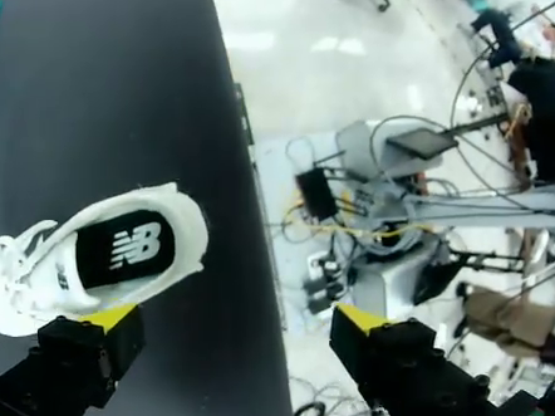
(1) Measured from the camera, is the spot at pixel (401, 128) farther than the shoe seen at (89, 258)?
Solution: Yes
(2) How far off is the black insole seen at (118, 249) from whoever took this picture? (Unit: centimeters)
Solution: 20.6
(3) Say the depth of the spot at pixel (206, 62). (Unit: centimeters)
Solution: 27.6
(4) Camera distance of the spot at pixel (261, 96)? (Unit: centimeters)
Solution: 111.0
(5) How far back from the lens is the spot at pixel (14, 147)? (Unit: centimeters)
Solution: 19.2
